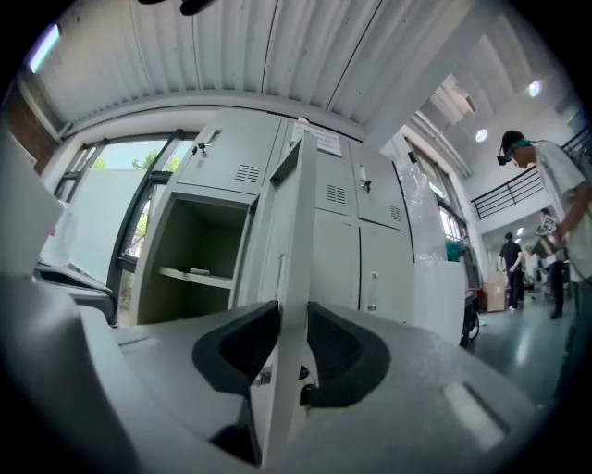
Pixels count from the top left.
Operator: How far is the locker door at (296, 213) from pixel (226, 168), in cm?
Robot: 38
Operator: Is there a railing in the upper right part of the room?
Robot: Yes, there is a dark railing on the right.
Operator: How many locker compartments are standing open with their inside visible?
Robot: One locker compartment is open with its inside visible.
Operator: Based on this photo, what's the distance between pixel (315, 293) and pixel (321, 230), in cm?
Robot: 17
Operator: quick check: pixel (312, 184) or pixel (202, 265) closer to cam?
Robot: pixel (312, 184)
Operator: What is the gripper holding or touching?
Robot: The edge of an open locker door
